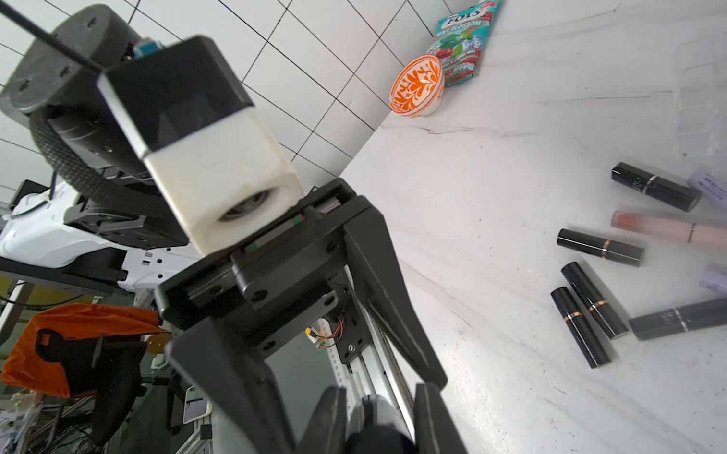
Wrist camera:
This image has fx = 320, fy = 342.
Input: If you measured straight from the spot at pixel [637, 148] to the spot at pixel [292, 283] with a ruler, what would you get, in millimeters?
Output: 418 mm
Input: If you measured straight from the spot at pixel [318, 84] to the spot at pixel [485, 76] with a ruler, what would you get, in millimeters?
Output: 327 mm
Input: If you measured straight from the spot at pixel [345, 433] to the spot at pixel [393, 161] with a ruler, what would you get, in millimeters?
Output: 586 mm
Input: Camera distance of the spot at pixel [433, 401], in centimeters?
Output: 8.4 cm
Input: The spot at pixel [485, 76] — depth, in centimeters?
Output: 54.4 cm
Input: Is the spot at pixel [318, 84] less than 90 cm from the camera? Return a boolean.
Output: True
